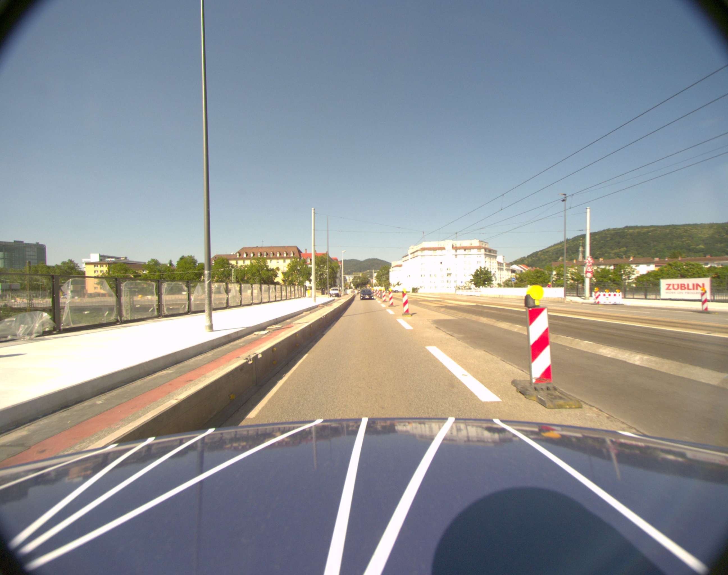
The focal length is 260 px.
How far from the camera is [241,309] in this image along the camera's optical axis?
18.1 m

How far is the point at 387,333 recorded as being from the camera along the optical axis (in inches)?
367

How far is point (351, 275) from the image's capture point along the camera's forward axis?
71.0 metres

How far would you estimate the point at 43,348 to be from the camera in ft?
21.9

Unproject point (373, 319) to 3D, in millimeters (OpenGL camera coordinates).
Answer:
(413, -1528, -13202)

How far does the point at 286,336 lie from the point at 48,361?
5.50 metres

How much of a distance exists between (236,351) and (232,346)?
2.90ft

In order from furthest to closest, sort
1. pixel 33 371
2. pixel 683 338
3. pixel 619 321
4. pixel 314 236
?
pixel 314 236
pixel 619 321
pixel 683 338
pixel 33 371

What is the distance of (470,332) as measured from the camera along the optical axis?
8755 millimetres

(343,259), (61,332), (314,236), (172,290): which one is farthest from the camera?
(343,259)

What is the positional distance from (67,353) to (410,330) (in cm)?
961

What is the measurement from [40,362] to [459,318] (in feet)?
44.1

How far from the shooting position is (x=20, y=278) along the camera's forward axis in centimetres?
722

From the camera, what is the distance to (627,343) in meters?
6.26

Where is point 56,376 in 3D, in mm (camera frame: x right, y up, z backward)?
(-5637, -1578, -4661)

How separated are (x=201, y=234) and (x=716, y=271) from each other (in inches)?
5345

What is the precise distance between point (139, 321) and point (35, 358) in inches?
224

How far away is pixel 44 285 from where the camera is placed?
784 centimetres

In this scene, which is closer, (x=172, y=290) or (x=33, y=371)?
(x=33, y=371)

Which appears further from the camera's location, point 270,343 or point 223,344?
point 270,343

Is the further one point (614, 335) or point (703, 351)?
point (614, 335)

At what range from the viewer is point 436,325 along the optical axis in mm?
10882

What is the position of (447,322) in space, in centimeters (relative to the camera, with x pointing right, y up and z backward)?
(372, -144, -1160)
